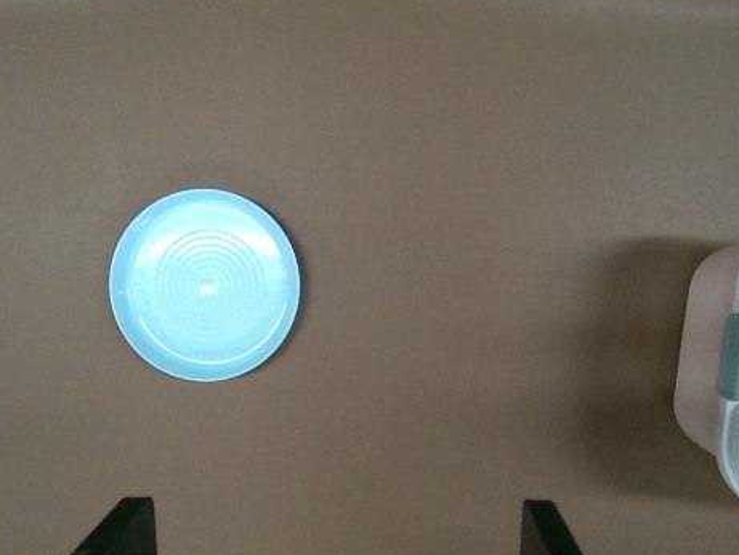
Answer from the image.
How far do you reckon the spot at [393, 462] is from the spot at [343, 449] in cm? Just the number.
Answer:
5.1
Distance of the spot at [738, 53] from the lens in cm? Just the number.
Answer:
59.9
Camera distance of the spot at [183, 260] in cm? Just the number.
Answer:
61.1
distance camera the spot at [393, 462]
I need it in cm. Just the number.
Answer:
61.2
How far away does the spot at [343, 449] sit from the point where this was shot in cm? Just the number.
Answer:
61.4
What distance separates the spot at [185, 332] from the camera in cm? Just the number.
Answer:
61.3
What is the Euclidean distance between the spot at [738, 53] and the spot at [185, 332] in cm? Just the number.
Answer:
60.2
